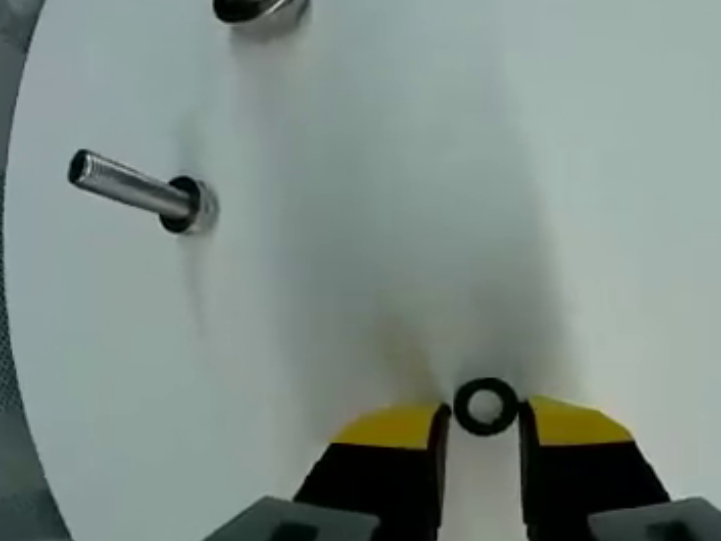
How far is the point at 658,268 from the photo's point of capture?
0.113 meters

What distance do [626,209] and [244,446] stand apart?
153 millimetres

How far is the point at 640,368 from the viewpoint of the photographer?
113mm

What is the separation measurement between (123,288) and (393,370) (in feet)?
0.368

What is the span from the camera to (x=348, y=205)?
0.449ft

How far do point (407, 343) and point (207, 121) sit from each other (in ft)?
0.358

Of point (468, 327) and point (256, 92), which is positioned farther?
point (256, 92)

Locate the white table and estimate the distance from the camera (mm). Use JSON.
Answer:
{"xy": [662, 92], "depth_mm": 113}

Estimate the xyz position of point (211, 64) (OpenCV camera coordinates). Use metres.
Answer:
(-0.065, -0.079, 0.154)

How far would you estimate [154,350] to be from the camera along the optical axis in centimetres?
15.2

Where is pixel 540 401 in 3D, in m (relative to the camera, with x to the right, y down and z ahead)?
(0.046, 0.037, 0.106)

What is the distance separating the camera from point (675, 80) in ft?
0.367

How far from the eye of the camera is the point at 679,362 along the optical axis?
4.32 inches

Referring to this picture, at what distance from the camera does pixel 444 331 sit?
12.8cm

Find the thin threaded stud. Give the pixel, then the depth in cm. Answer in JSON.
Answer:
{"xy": [137, 188], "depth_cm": 11.0}

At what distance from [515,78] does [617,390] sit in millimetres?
109

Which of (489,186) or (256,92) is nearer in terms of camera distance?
(489,186)

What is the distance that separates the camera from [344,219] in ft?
0.449

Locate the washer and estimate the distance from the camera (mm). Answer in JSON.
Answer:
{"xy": [485, 405], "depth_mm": 124}
